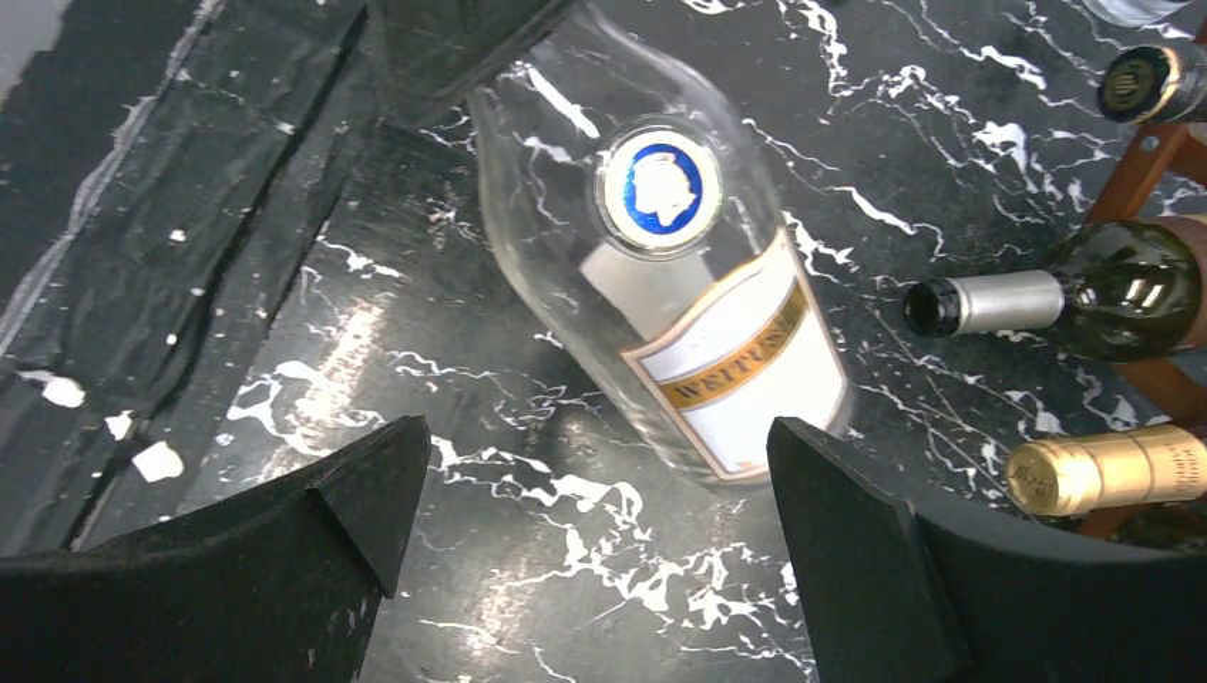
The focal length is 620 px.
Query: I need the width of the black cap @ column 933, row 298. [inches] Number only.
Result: 1.0
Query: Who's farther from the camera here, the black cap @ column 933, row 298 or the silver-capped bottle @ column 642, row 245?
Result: black cap
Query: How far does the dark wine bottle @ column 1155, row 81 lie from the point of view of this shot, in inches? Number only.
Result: 9.2
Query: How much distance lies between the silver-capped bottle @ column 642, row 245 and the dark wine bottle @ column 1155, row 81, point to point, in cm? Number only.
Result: 22.5
